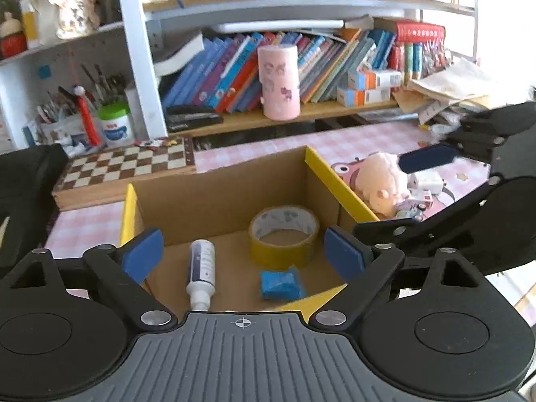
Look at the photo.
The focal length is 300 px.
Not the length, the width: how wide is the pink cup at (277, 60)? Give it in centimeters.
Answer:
8.0
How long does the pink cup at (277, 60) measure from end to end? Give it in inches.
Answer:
6.5
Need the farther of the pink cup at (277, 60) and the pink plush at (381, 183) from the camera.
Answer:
pink cup
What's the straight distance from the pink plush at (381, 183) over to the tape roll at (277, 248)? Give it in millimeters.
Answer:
180
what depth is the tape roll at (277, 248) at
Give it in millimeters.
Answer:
329
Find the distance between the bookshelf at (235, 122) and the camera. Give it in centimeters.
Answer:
67.2
